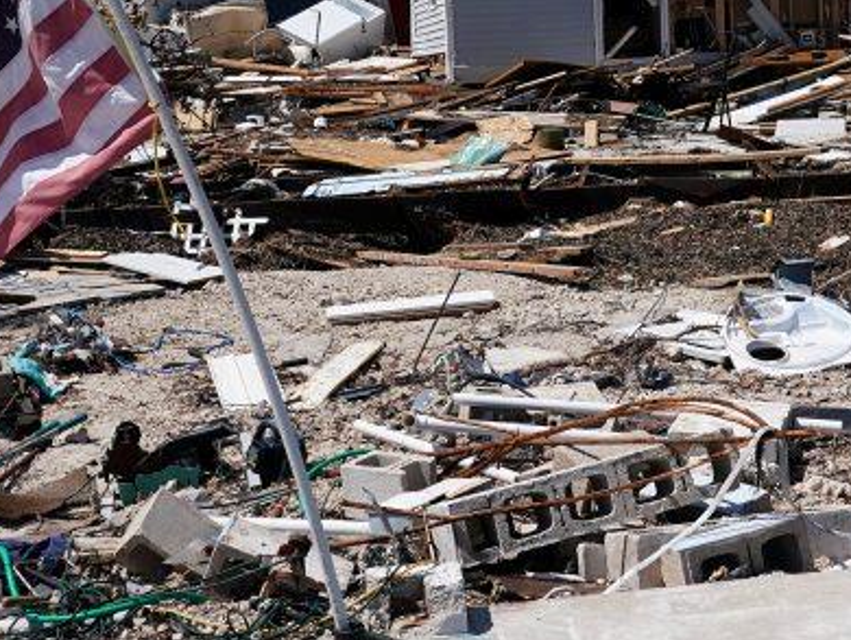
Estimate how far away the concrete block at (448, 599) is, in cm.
637.5
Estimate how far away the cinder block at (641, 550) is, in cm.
695.7
